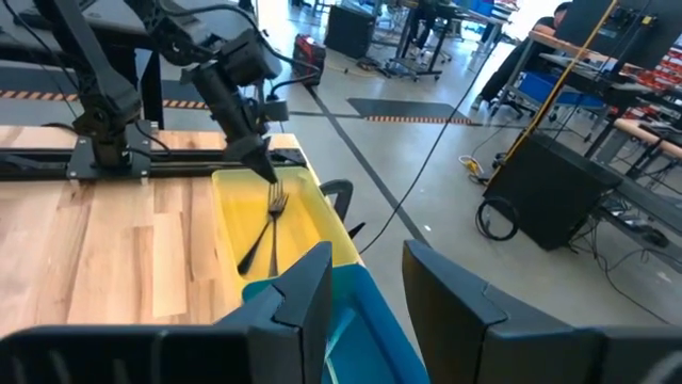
Operator: Which is closer: point column 620, row 222, point column 269, row 308? Format: JSON
Robot: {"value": "point column 269, row 308"}
Operator: Checking: how far is point column 166, row 150 from my camera right now? In meters, please. Format: JSON
Robot: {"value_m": 0.71}
Operator: Between point column 607, row 179 and point column 531, row 85, which is further from where the shot was taken? Format: JSON
Robot: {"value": "point column 531, row 85"}
Operator: When you look at this picture and think about how far things are from the camera, which would you say is nearer, point column 457, row 220 or point column 227, row 104? Format: JSON
Robot: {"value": "point column 227, row 104"}
